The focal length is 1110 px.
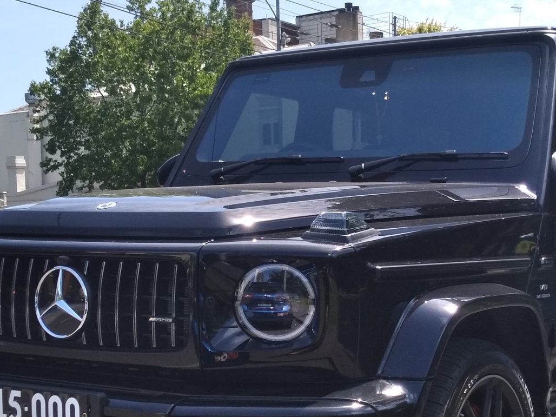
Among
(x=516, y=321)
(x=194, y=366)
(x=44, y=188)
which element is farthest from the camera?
(x=44, y=188)

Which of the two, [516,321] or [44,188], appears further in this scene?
[44,188]

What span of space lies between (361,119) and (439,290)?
4.40ft

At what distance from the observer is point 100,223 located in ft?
11.8

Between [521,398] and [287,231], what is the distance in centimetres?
106

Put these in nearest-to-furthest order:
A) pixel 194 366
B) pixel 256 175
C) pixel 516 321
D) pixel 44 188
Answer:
pixel 194 366 → pixel 516 321 → pixel 256 175 → pixel 44 188

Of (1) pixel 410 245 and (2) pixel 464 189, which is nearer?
(1) pixel 410 245

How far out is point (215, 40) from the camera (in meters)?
40.8

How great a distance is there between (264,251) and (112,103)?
36.9 m

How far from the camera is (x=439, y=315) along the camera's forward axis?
338cm

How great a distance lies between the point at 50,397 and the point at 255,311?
0.72m

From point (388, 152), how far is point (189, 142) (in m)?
1.05

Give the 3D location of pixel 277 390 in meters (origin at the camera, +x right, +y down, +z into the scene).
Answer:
(0.00, 0.53, 3.24)

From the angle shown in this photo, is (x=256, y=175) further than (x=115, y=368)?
Yes

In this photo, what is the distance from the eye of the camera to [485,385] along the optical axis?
11.9 feet

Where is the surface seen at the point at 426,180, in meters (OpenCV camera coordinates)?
(0.58, -0.11, 4.34)

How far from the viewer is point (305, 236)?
3.31 m

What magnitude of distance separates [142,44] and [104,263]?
120 ft

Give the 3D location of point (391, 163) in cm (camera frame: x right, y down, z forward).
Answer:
(46, -18, 447)

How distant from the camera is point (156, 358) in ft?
10.9

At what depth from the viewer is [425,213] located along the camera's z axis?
370 centimetres

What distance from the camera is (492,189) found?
164 inches

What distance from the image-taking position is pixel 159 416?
318 cm
